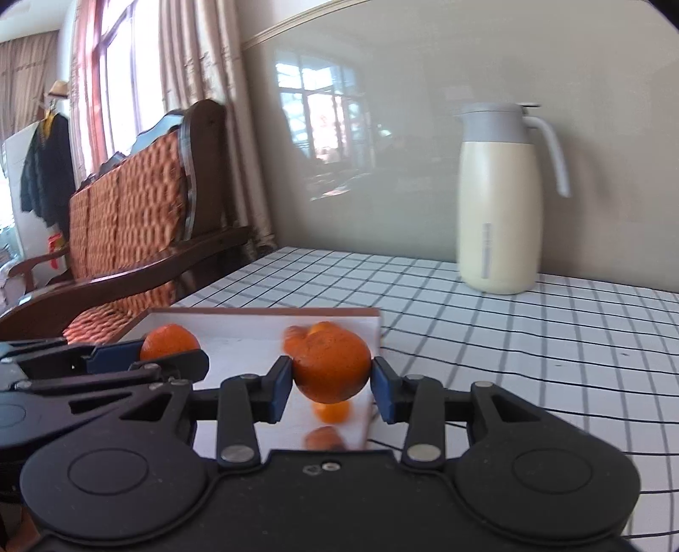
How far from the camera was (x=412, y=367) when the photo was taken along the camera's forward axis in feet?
1.03

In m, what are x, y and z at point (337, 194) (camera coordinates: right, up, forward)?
(0.008, 0.208, 0.680)

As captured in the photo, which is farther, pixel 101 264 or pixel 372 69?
pixel 101 264

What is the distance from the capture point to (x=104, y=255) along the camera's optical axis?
40.41 inches

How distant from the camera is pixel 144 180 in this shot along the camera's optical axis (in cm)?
75.2

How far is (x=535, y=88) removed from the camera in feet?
1.22

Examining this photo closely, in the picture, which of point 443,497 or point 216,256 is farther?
point 216,256

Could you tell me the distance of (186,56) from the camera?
63.4cm

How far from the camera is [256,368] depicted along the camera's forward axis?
1.107ft

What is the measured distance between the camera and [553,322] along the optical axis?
13.20 inches

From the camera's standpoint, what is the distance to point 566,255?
45.1 centimetres

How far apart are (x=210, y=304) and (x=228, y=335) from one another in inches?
5.75

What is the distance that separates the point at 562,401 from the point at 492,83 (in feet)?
1.63

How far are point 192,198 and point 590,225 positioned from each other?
82.2 cm

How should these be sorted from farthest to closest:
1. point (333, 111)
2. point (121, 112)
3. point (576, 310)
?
point (121, 112) > point (333, 111) > point (576, 310)

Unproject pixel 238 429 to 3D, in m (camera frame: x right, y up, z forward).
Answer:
(-0.022, -0.032, 0.066)

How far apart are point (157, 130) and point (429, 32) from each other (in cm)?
77.3

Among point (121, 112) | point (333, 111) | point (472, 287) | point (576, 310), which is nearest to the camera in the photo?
point (576, 310)

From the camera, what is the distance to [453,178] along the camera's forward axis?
1.721ft

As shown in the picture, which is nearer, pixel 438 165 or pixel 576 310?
pixel 576 310

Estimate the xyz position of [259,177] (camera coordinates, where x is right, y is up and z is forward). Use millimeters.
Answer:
(-183, 278, 744)

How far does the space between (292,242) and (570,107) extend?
69.8 centimetres

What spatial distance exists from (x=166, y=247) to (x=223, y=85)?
432 millimetres
